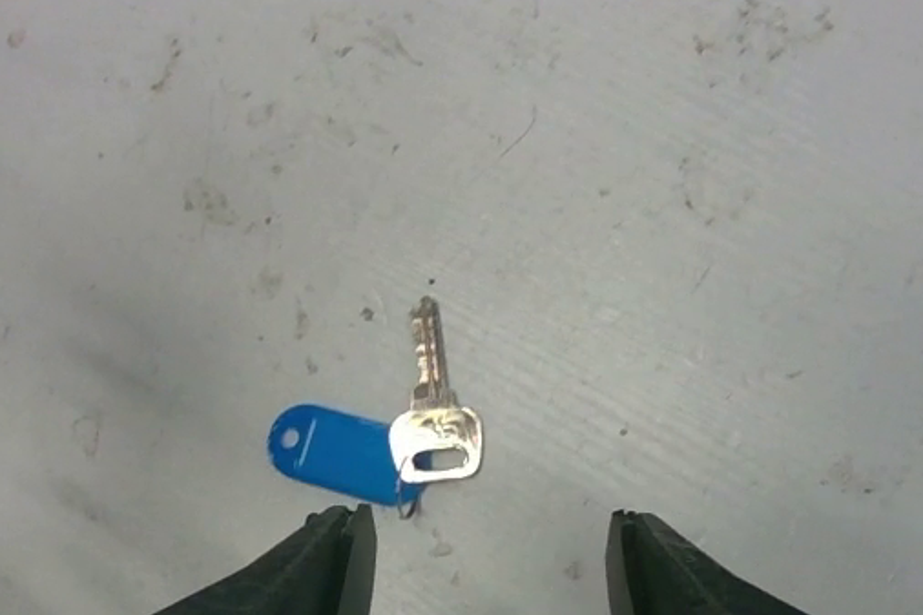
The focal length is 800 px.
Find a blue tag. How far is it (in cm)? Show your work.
Location: (331, 451)
Opposite edges: (337, 491), (358, 417)
Apparent size = sqrt((358 - 337)^2 + (491 - 417)^2) = 77 px
Real size ≈ 2.2 cm
Depth = focal length * real size / apparent size = 800 * 2.2 / 77 = 22.9 cm
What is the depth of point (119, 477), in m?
0.24
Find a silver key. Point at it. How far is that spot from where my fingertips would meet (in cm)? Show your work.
Where the fingertips would meet: pixel (488, 525), depth ≈ 14.9 cm
Silver key: pixel (438, 429), depth ≈ 22.1 cm
Ahead = object depth - fingertip depth = 22.1 - 14.9 = 7.2 cm
Right of the fingertips ≈ -1.5 cm
Down from the fingertips ≈ -1.8 cm
Distance = sqrt(ahead^2 + right^2 + down^2) = sqrt(7.2^2 + (-1.5)^2 + (-1.8)^2) = 7.6 cm
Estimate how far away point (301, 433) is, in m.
0.23
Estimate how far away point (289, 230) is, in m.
0.24
